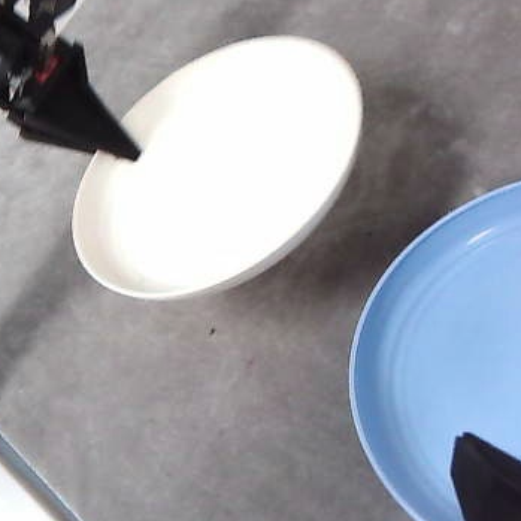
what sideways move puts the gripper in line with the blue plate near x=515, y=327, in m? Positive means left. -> -0.153
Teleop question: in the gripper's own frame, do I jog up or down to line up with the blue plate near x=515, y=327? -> down
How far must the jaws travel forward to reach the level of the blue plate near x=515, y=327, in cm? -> 20.1
